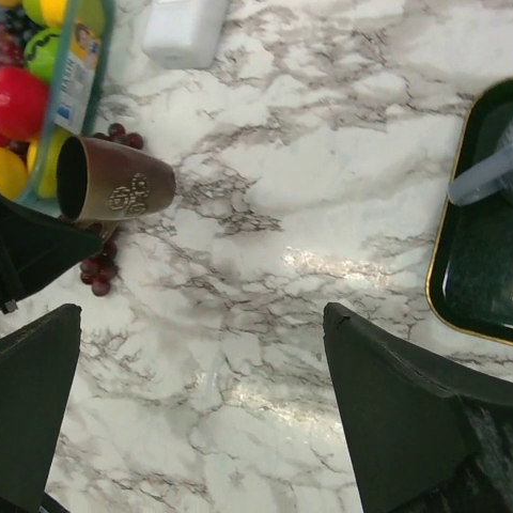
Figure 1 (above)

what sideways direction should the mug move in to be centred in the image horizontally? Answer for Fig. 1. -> right
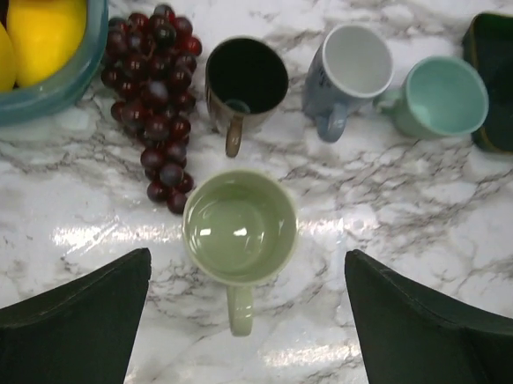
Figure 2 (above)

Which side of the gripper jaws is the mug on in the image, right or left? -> right
